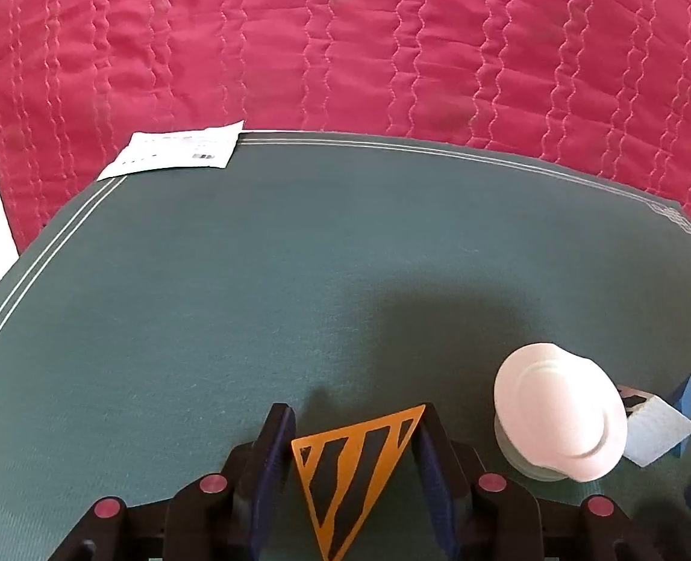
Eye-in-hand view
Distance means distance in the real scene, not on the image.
The segment joining pixel (320, 396) and pixel (202, 44) has a length of 431 millimeters.
From the lens, pixel (58, 159) is about 439 millimeters away.
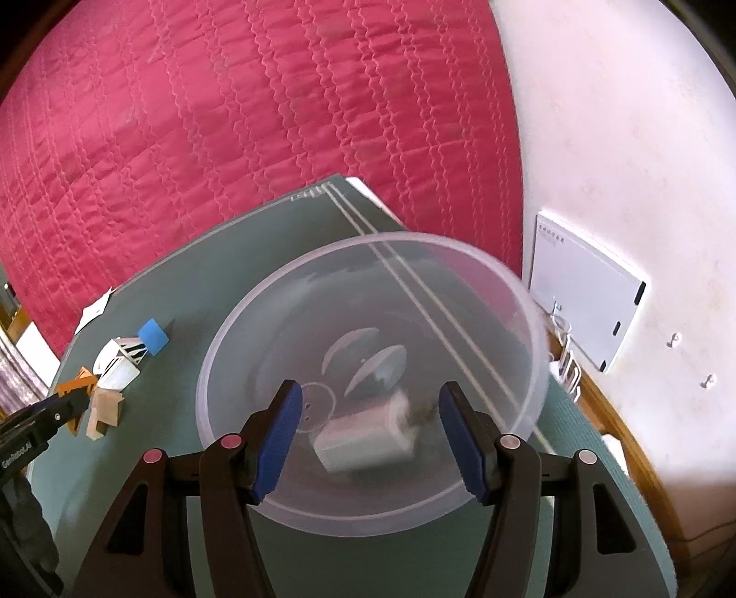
The segment joining pixel (442, 116) and pixel (427, 499) has a length of 702 millimeters.
From the lens, pixel (290, 93) is about 431 millimeters away.
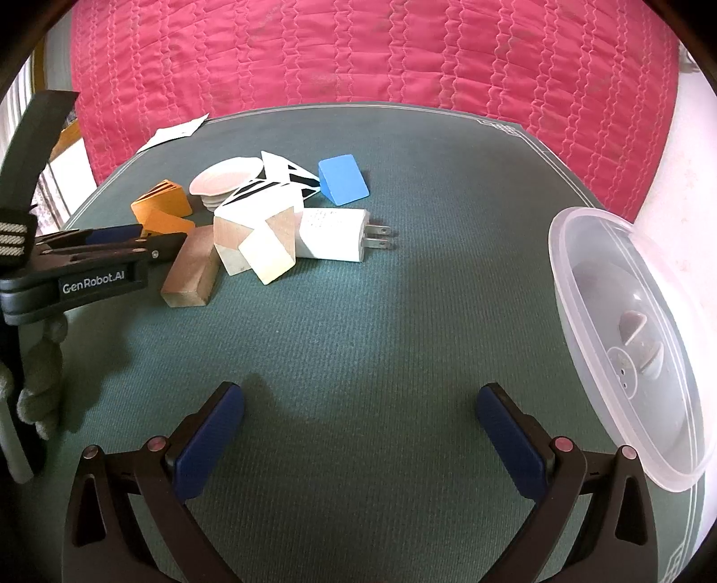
The segment joining pixel (340, 356) and pixel (393, 180) has a length of 172 millimeters.
From the lens, pixel (191, 294) is about 134 millimeters away.
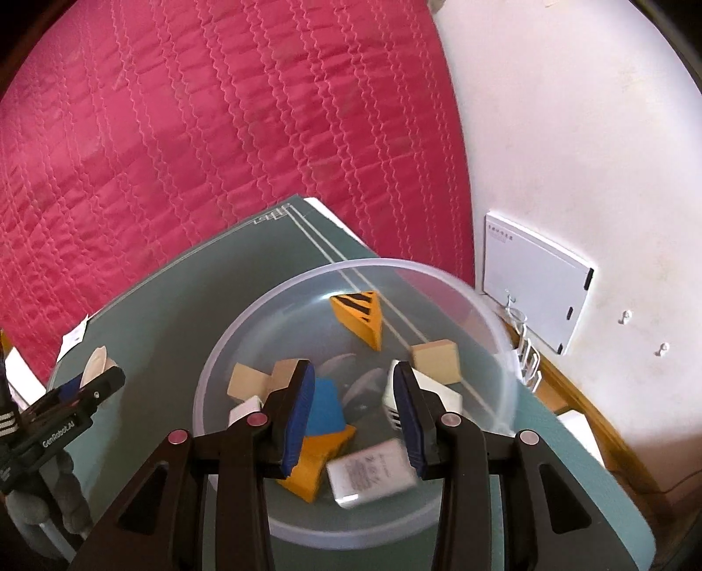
The segment joining pixel (327, 110) and pixel (263, 426) has a length of 627 millimeters.
From the lens, pixel (327, 110) is about 498 millimeters away.
